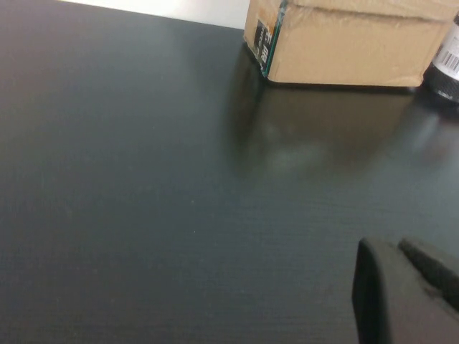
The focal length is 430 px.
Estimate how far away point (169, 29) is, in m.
0.524
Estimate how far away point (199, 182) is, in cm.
32.7
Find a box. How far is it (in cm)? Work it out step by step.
Position in the image: (338, 42)
Opposite edges: (247, 43), (440, 43)
Span in the image = 440 − 247 = 193 px
Actual span ≈ 21.7 cm
Distance from the camera = focal length × actual span ÷ span in the image = 430 × 21.7 ÷ 193 = 48.3 cm
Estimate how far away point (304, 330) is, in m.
0.249
